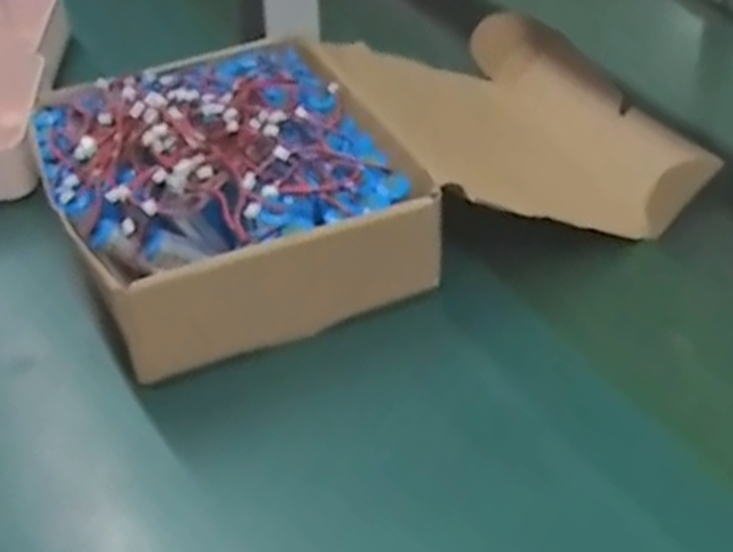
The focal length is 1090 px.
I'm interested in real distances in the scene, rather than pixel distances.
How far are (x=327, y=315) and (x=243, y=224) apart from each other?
7.0cm

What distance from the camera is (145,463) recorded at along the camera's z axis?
0.540 meters

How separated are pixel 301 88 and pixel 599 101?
0.715 feet

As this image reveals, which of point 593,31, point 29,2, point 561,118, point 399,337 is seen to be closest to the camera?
point 399,337

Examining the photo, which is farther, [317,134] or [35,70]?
[35,70]

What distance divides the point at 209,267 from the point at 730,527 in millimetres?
270

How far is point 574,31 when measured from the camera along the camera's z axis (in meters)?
1.087

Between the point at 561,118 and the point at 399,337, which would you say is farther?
the point at 561,118

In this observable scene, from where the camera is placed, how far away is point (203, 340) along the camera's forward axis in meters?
0.569

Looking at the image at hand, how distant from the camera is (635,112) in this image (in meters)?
0.740

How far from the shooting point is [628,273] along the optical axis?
0.627m

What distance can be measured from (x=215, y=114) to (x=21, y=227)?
0.179m

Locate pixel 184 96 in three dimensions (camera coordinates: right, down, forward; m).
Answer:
(-0.104, -0.102, 0.628)

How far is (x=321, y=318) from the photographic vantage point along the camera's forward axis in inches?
23.29

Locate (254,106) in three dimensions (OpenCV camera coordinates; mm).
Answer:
(-65, -98, 635)

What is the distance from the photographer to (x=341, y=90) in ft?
2.177

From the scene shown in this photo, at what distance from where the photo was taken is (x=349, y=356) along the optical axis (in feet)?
1.925

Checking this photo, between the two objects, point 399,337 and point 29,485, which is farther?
point 399,337

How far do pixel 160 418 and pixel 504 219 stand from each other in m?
0.215

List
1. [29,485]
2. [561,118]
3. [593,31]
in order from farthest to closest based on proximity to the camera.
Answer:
[593,31] → [561,118] → [29,485]

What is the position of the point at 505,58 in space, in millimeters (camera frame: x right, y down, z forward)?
(100, -156, 789)

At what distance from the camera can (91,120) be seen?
25.43 inches

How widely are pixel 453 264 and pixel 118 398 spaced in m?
0.194
